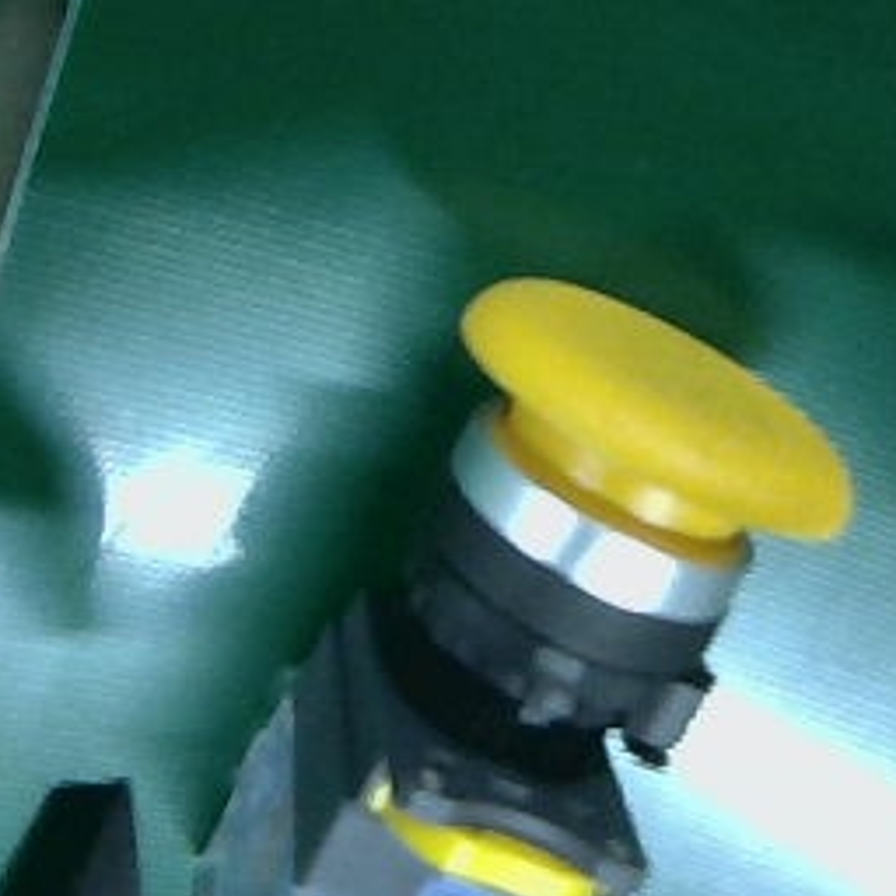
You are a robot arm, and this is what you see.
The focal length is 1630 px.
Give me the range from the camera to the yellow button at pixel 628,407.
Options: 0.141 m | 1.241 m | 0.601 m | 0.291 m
0.141 m
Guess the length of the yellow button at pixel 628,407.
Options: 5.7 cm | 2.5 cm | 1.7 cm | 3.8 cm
3.8 cm
